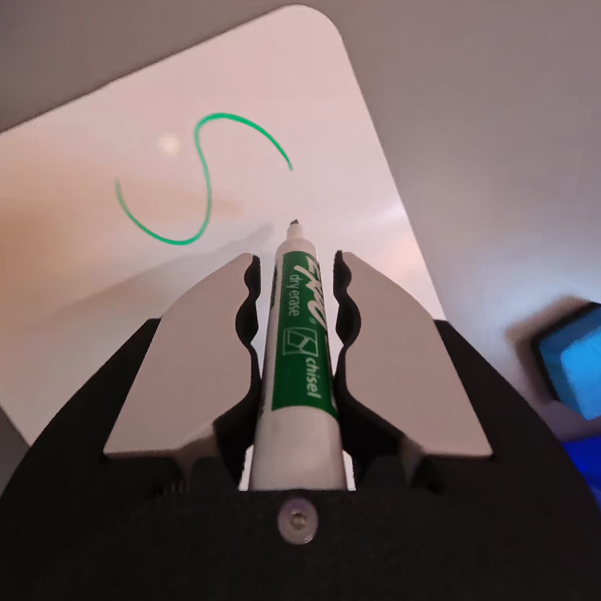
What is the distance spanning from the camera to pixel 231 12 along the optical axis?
5.96 inches

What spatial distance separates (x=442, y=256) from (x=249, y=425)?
0.16 m

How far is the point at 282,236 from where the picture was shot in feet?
0.58

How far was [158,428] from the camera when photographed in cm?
6.8

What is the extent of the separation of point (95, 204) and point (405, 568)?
18.0cm

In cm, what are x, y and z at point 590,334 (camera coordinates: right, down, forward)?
(15.9, 1.8, 19.1)

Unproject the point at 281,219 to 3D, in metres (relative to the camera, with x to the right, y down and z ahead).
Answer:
(-0.010, -0.042, 0.174)

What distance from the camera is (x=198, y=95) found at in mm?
156

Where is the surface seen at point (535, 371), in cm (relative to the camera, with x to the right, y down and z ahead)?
(14.4, 4.3, 21.4)

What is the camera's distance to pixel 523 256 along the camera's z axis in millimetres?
197

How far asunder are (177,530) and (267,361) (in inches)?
1.56

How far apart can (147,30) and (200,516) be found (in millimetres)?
191

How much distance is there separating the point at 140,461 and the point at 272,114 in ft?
0.52

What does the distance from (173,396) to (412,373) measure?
5.2 cm

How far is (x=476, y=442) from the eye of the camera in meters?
0.07

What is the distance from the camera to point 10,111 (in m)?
0.15

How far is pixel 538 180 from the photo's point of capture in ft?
0.62

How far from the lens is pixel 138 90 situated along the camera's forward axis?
15.3 centimetres
